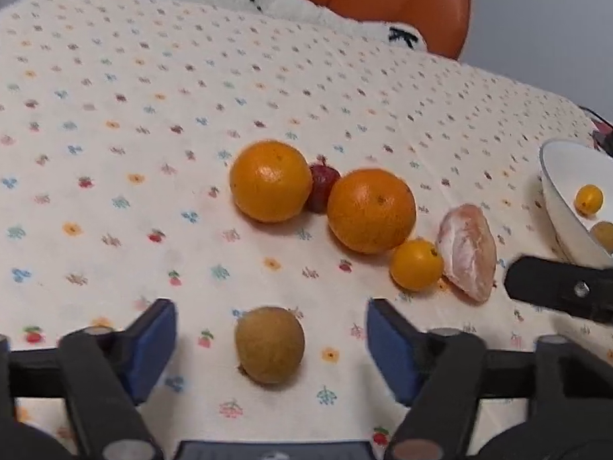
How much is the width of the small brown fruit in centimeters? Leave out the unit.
2.4

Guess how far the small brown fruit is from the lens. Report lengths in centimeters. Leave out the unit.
16.0

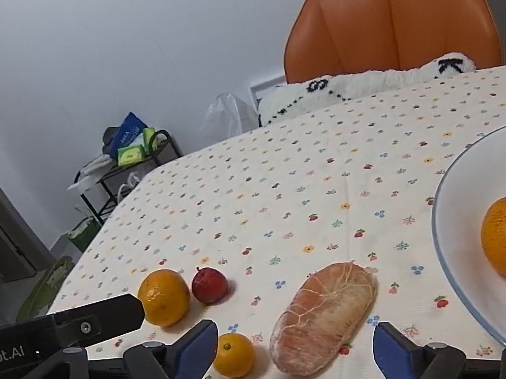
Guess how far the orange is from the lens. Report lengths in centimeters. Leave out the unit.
23.1

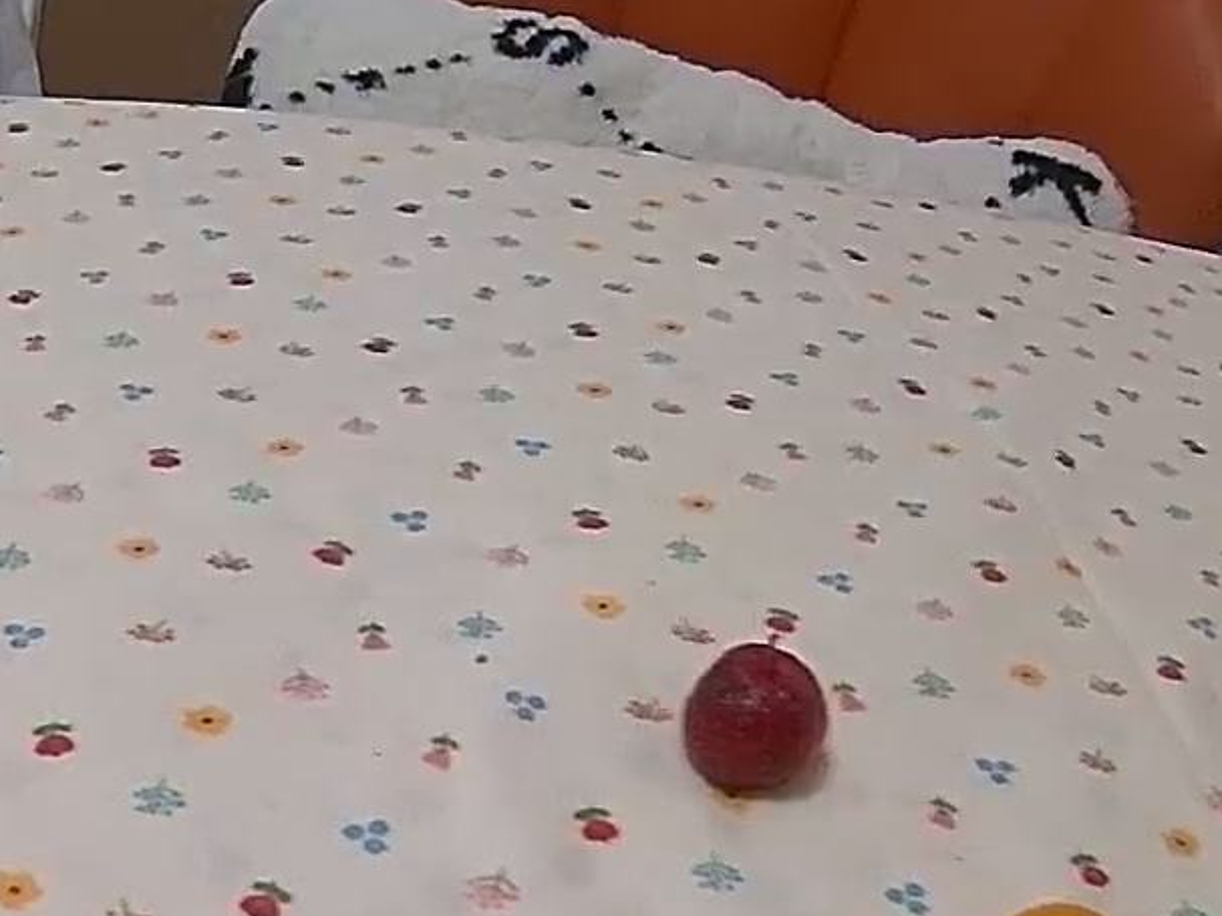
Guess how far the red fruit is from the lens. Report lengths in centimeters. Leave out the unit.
24.8

